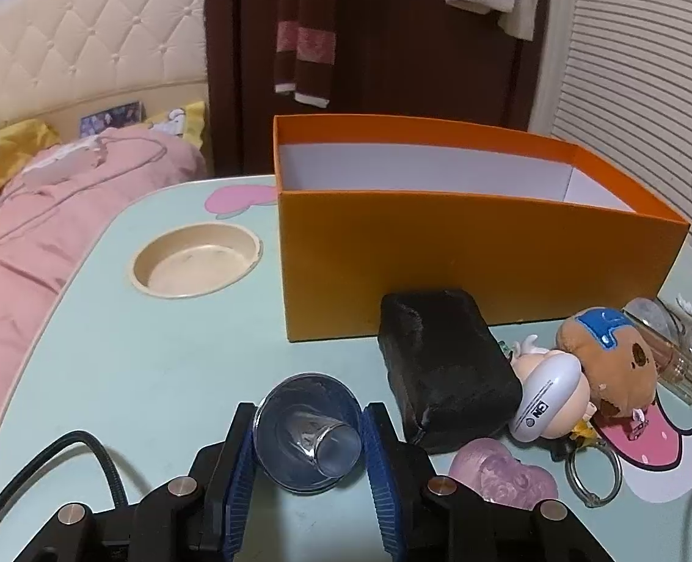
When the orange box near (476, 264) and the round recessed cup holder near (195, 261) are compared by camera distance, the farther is the round recessed cup holder.
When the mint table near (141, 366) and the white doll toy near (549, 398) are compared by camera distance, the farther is the mint table.
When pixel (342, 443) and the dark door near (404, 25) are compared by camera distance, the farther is the dark door near (404, 25).
